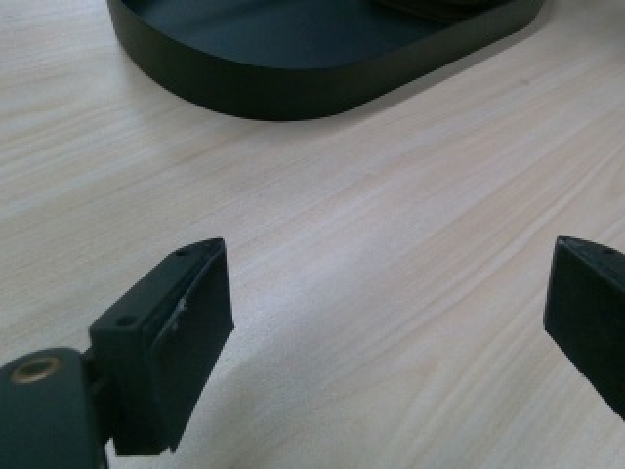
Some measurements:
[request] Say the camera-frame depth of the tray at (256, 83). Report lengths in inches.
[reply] 6.8 inches, roughly.
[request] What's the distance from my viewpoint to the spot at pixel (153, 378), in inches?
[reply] Looks like 2.6 inches.
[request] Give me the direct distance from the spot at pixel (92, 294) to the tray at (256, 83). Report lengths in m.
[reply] ~0.099 metres
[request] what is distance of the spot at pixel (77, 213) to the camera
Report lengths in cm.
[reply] The camera is 15.8 centimetres from the spot at pixel (77, 213).
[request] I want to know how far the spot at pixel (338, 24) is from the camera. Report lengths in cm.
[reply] Approximately 23.4 centimetres.
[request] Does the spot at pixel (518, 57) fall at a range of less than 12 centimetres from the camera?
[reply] no
